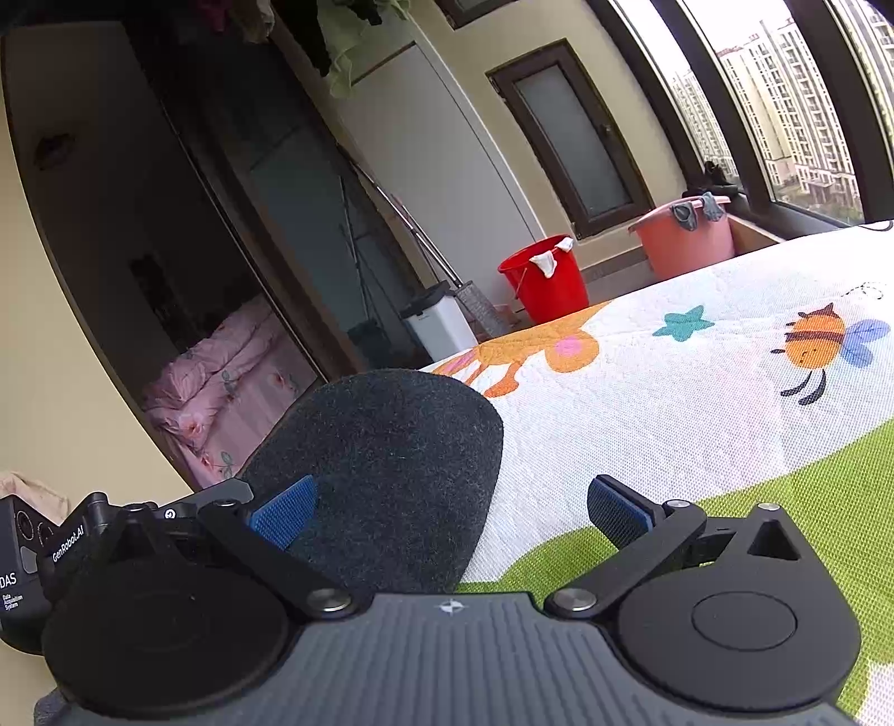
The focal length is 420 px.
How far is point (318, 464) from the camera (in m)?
0.156
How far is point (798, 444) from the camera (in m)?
0.131
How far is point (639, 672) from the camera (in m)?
0.042
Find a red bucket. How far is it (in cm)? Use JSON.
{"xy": [545, 280], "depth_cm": 161.8}
